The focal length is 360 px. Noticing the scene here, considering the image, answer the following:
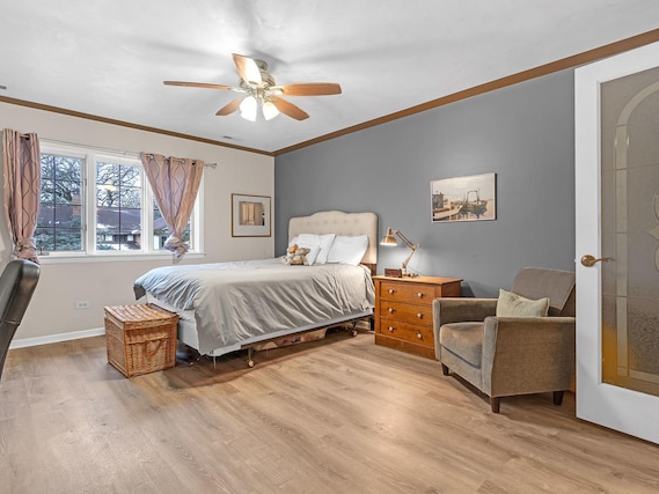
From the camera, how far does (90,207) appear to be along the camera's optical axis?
430cm

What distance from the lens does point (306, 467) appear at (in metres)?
1.79

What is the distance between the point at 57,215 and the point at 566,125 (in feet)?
17.3

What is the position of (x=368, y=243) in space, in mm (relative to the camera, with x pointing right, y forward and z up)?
(493, 4467, 44)

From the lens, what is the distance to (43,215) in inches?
159

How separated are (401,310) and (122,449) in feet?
8.35

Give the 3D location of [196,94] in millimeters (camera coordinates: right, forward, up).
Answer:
(-1330, 3578, 1529)

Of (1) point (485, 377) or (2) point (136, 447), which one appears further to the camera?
(1) point (485, 377)

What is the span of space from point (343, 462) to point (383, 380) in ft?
3.67

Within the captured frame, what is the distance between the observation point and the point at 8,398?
8.25 ft

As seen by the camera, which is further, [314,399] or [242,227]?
[242,227]

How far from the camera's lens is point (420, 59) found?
294 centimetres

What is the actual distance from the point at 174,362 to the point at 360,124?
11.3 ft

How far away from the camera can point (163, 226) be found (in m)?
4.92

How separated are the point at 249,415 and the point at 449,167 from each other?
302cm

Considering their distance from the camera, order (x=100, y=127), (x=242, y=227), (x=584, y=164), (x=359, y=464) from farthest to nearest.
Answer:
(x=242, y=227), (x=100, y=127), (x=584, y=164), (x=359, y=464)

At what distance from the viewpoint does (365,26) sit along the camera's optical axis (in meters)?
2.48

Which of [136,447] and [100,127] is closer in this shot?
[136,447]

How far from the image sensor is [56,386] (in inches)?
108

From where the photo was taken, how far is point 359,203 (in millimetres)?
4763

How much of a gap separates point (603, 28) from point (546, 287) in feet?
6.15

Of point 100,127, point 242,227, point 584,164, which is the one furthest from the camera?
point 242,227

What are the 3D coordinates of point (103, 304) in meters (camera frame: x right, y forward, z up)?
(-2.74, 4.34, -0.70)
